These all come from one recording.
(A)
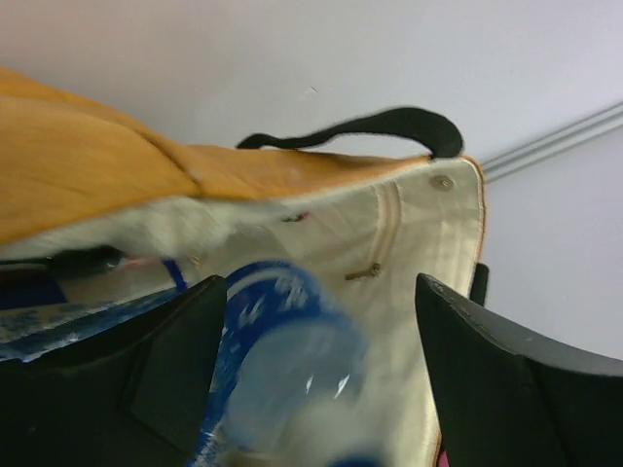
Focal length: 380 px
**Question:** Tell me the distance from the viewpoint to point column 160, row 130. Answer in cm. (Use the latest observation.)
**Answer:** 35.0 centimetres

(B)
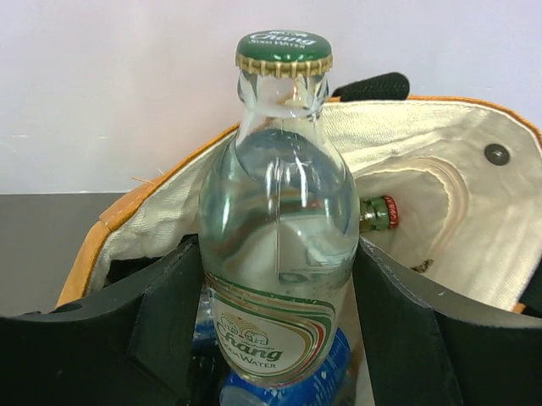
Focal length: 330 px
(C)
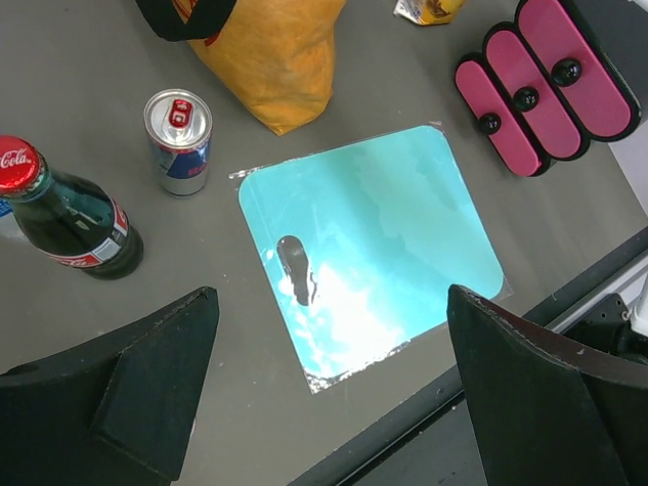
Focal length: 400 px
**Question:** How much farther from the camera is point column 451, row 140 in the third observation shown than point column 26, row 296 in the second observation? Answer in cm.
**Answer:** 23.8 centimetres

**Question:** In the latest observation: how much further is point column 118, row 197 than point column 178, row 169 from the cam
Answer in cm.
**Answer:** 6.3 centimetres

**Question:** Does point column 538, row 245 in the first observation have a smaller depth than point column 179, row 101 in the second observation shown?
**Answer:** nope

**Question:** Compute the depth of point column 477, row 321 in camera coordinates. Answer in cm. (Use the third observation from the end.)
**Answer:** 9.5 centimetres

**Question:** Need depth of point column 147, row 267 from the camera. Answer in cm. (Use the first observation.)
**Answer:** 18.9 centimetres

